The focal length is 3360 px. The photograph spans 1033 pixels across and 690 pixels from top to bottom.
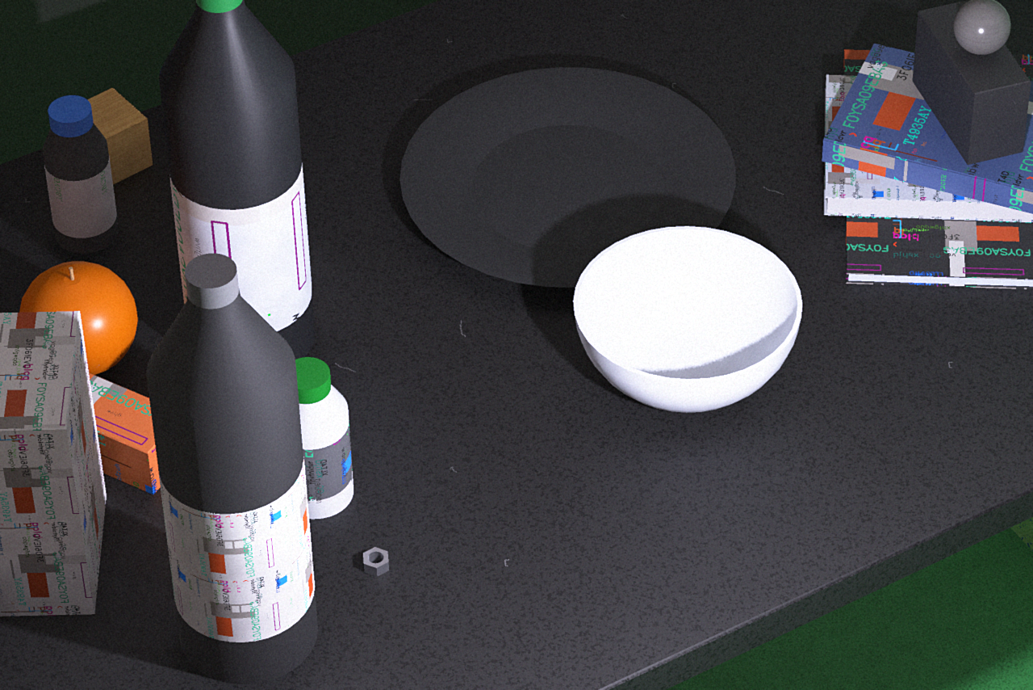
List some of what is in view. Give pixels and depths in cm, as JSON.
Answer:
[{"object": "ball", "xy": [982, 26], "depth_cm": 233.9}, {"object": "box", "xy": [970, 89], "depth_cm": 234.3}]

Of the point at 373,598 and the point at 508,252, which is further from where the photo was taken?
the point at 508,252

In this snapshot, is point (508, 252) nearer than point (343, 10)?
Yes

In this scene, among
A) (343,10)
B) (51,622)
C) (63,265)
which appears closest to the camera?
(51,622)

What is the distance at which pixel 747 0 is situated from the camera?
102.38 inches

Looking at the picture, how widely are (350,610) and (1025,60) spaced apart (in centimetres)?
72.6

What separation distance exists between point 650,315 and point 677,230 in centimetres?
6.3

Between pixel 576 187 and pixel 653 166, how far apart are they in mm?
60

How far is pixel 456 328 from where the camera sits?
2.339 m

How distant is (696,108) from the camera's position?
2.480 meters

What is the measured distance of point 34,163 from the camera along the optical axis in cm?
247.3

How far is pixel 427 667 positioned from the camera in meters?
2.115

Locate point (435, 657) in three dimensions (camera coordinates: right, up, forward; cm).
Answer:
(-5.1, -19.7, 212.1)

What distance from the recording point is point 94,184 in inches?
92.98

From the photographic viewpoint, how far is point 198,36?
2.135m

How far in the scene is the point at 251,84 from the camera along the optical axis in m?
2.143

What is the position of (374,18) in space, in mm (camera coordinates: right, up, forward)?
(-125, 288, 2971)

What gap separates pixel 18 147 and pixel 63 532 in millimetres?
812
